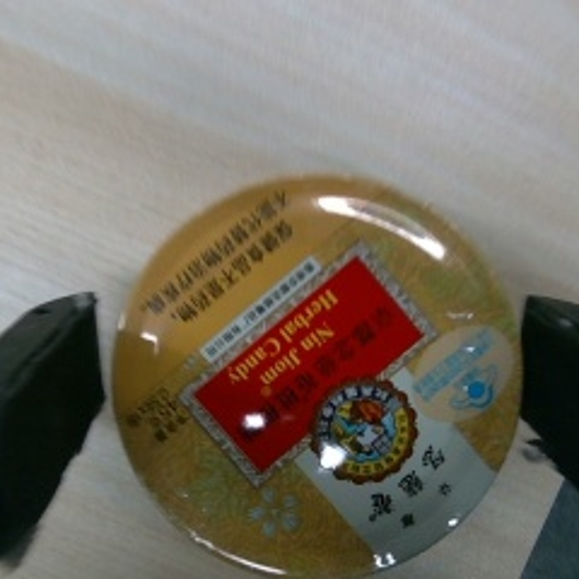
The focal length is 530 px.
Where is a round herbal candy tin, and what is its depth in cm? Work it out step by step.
Position in the image: (314, 396)
Opposite edges: (114, 376), (519, 376)
Size in pixels = 519 - 114 = 405 px
Real size ≈ 6.0 cm
Depth = focal length × real size / size in pixels = 530 × 6.0 / 405 = 7.9 cm
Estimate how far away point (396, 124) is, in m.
0.110
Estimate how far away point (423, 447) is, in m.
0.078
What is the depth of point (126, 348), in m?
0.076
